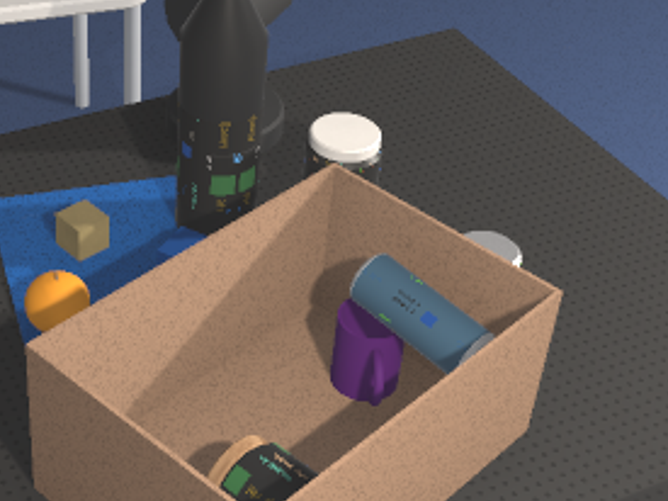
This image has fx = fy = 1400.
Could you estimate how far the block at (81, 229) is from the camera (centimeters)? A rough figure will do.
143 cm

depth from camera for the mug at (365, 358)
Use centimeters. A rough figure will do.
130 cm

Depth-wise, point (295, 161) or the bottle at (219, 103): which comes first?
The bottle at (219, 103)

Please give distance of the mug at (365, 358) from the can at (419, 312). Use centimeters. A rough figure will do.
8 cm

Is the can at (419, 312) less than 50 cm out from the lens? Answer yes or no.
No

